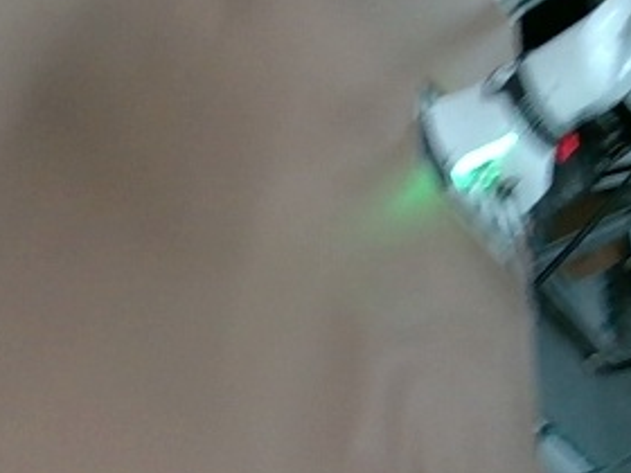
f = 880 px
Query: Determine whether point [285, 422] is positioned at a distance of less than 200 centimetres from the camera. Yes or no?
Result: yes
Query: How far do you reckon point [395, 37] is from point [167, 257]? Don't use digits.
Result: seventy-two centimetres
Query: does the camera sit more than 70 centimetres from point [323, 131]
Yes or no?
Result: yes
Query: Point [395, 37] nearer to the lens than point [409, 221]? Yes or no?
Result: no
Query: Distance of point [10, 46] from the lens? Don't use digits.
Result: sixty-nine centimetres
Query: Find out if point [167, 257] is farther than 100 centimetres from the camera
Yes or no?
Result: no
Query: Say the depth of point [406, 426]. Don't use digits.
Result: eighty-eight centimetres
